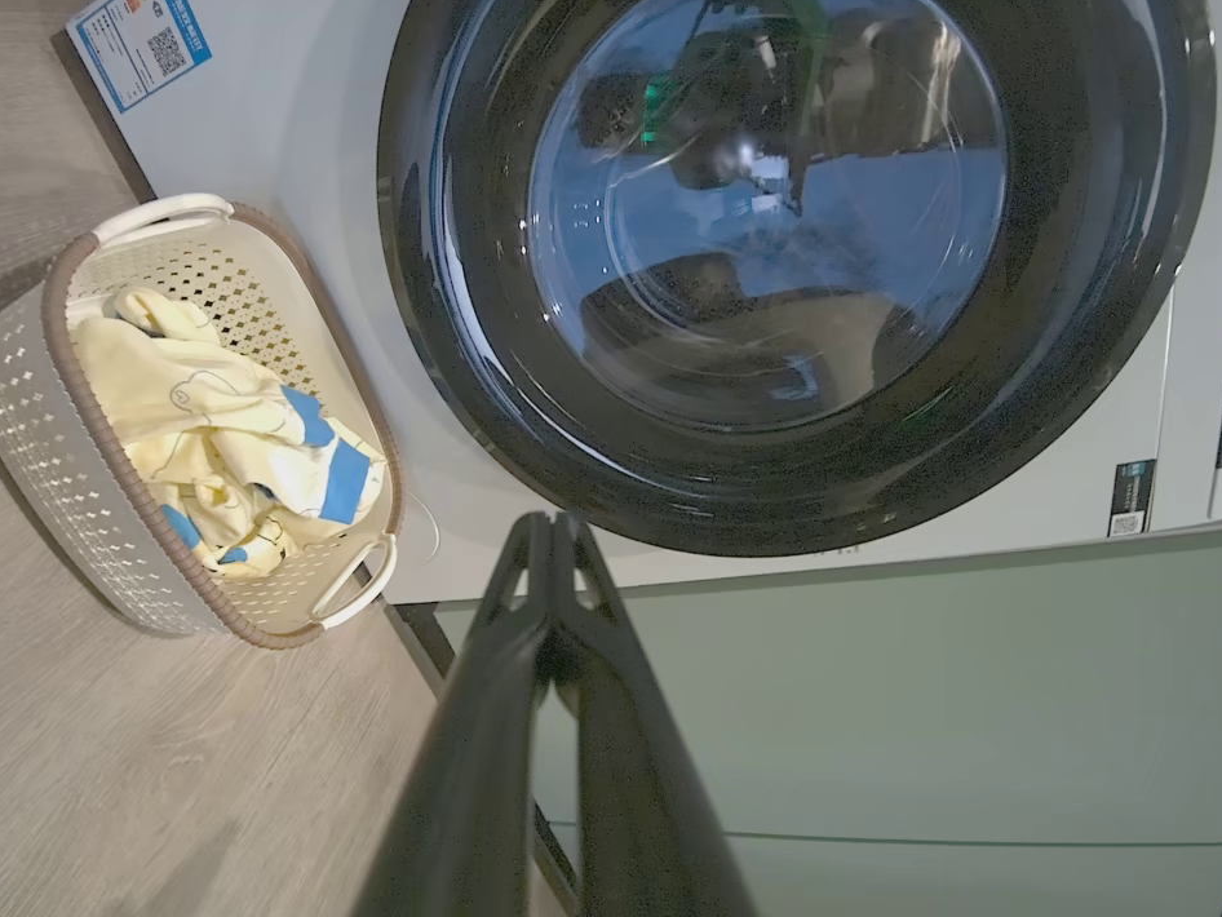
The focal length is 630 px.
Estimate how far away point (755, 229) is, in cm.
43.7
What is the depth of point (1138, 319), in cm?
34.7
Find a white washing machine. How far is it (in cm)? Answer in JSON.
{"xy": [845, 275], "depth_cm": 42.9}
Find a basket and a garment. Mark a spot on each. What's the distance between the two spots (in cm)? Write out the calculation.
Basket: pixel (196, 247), depth: about 47.5 cm
Garment: pixel (260, 473), depth: about 43.2 cm
Difference across the image: about 18.5 cm
Depth difference = 47.5 - 43.2 = 4.3 cm
Total distance = sqrt(difference across the image^2 + depth difference^2) = sqrt(18.5^2 + 4.3^2) = 19.0 cm
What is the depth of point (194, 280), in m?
0.509
